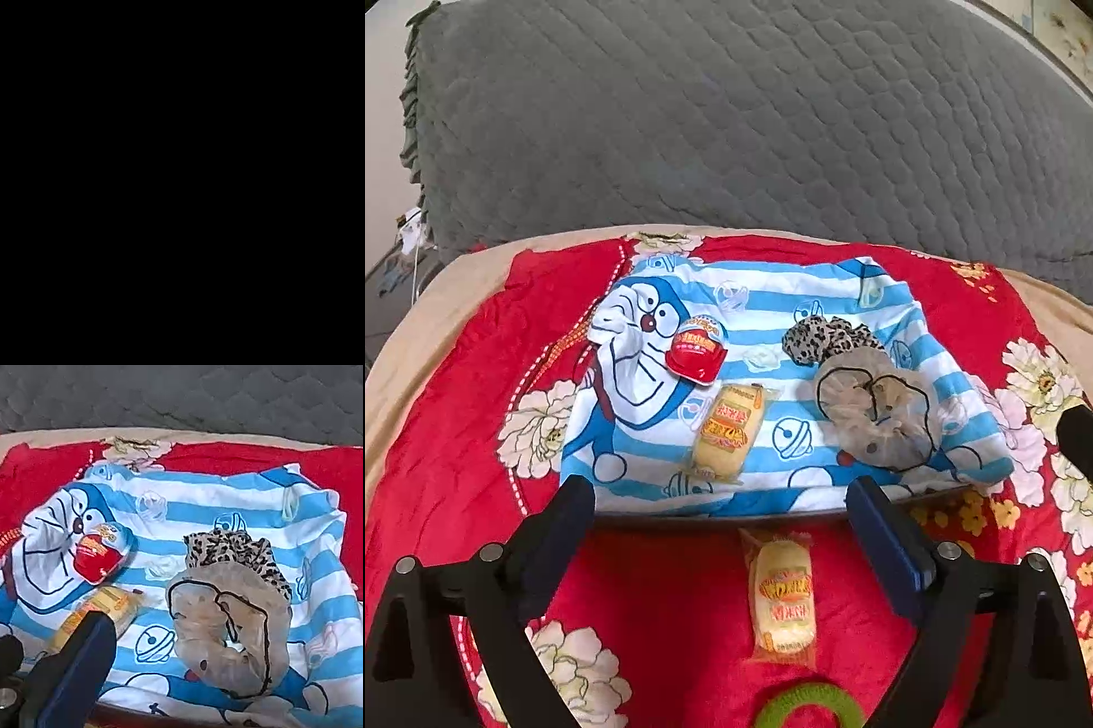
[request] Looking at this photo, is the blue-and-white striped cartoon cloth at (186, 510) or the beige sheer scrunchie at (228, 633) farther from where the picture was taken?
[reply] the blue-and-white striped cartoon cloth
[request] Looking at this photo, is the surface at (222, 512) or the leopard scrunchie at (228, 549) farther from where the picture was taken?
[reply] the surface at (222, 512)
[request] Looking at this photo, is the red snack cup at (100, 552) or the surface at (222, 444) farther from where the picture was taken?
[reply] the surface at (222, 444)
